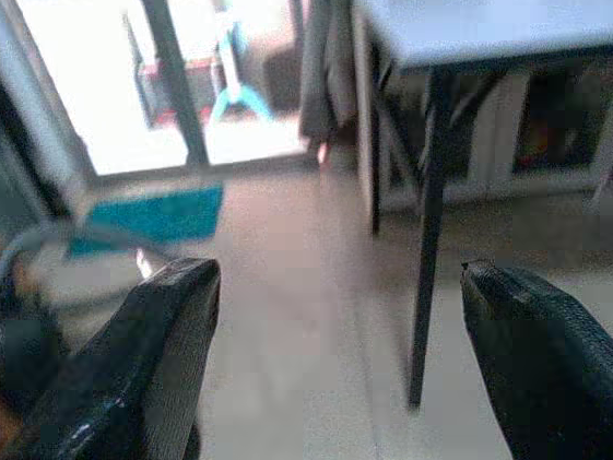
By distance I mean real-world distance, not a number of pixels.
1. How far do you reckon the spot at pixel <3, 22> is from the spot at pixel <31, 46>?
Somewhere around 9.8 centimeters.
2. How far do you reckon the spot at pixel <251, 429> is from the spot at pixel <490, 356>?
Somewhere around 90.8 centimeters.
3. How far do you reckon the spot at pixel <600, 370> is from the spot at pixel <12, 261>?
Somewhere around 96.1 centimeters.
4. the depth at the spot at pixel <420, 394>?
86.9 centimeters from the camera.
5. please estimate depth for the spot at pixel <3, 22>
Roughly 135.1 centimeters.
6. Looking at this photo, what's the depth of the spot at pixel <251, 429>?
90.0 centimeters or so.
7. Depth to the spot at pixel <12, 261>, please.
Roughly 82.4 centimeters.
